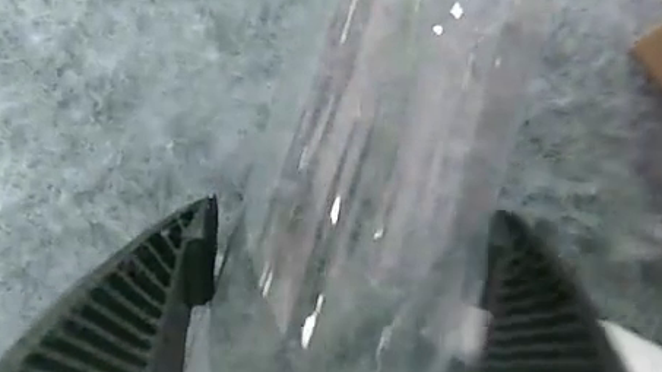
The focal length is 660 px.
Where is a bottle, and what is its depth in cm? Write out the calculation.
Position in the image: (392, 64)
Opposite edges: (271, 127), (497, 190)
Size in pixels = √((497 - 271)² + (190 - 127)²) = 235 px
Actual size ≈ 4.7 cm
Distance = focal length · actual size / size in pixels = 660 · 4.7 / 235 = 13.2 cm
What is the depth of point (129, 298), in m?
0.101
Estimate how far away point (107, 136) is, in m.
0.142
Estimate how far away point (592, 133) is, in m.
0.139
